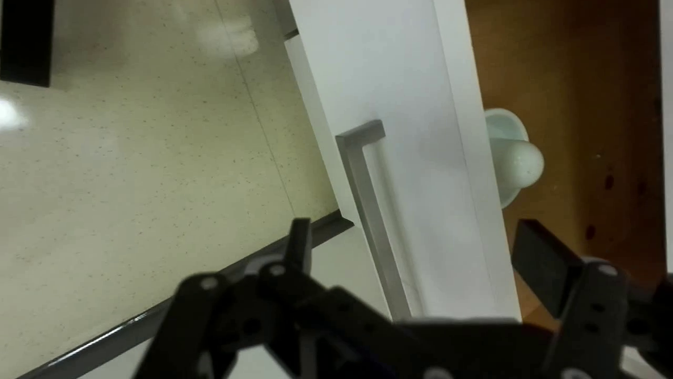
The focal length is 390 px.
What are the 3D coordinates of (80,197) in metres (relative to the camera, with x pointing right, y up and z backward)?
(-0.543, -0.012, -0.809)

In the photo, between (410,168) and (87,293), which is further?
(87,293)

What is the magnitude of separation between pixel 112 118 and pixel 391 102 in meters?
0.759

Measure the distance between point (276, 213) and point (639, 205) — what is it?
773 millimetres

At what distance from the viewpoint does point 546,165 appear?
454 millimetres

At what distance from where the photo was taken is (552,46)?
1.385 ft

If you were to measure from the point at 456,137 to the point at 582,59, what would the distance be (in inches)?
13.08

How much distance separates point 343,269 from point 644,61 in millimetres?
767

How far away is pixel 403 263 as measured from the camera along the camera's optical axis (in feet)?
1.094

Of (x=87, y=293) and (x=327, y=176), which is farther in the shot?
(x=327, y=176)

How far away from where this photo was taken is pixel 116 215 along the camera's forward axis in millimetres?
849

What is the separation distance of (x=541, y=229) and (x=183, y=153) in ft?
2.859

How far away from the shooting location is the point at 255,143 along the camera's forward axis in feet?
3.174

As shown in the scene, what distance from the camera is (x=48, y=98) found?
755mm

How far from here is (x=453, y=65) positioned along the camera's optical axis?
0.683 ft

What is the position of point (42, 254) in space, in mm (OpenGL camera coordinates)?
(-610, -130, -794)

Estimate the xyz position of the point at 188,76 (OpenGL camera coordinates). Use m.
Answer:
(-0.340, 0.259, -0.871)

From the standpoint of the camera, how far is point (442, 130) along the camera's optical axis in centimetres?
23.0

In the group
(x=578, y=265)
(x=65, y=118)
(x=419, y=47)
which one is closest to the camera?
(x=578, y=265)

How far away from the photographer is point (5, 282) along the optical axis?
0.771 metres

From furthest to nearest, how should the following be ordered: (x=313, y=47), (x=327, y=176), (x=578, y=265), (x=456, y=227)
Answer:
1. (x=327, y=176)
2. (x=313, y=47)
3. (x=456, y=227)
4. (x=578, y=265)

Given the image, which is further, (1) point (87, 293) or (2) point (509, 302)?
(1) point (87, 293)

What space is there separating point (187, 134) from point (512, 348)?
2.975 ft
